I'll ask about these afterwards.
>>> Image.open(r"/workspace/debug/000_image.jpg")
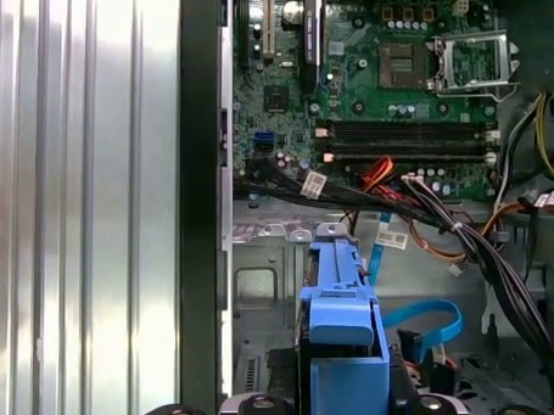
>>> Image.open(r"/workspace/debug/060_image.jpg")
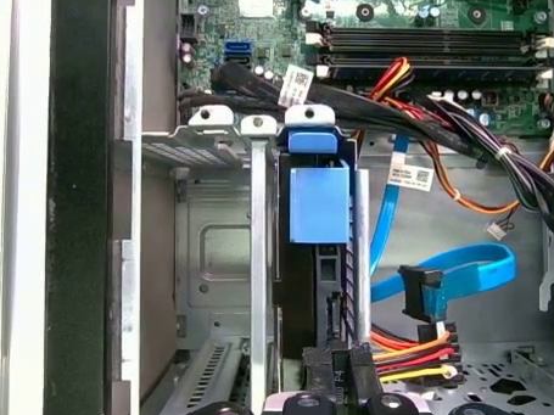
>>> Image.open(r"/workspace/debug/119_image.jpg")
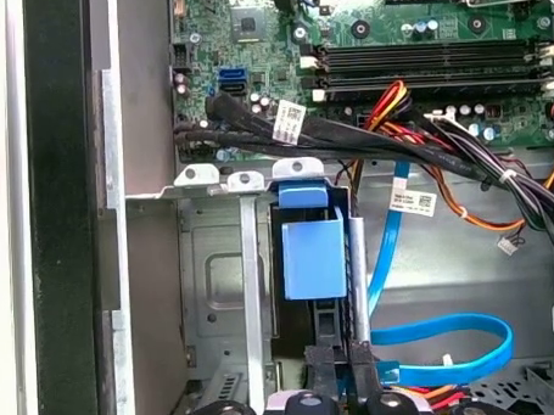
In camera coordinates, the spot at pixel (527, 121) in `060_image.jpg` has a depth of 11.9 inches.
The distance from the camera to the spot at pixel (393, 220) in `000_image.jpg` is 14.9 inches.
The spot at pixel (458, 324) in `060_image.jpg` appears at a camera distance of 12.7 inches.
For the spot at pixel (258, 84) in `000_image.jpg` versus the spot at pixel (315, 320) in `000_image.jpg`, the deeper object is the spot at pixel (258, 84) in `000_image.jpg`.
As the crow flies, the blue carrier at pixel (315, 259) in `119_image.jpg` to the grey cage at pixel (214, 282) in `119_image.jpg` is 6.6 inches.
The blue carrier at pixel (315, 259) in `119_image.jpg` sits 6.4 inches from the camera.
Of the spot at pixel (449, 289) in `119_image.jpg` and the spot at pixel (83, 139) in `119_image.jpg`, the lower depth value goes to the spot at pixel (83, 139) in `119_image.jpg`.
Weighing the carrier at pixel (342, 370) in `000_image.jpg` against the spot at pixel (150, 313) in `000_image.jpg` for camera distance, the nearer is the carrier at pixel (342, 370) in `000_image.jpg`.
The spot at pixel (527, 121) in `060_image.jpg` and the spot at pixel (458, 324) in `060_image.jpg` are 5.6 inches apart.
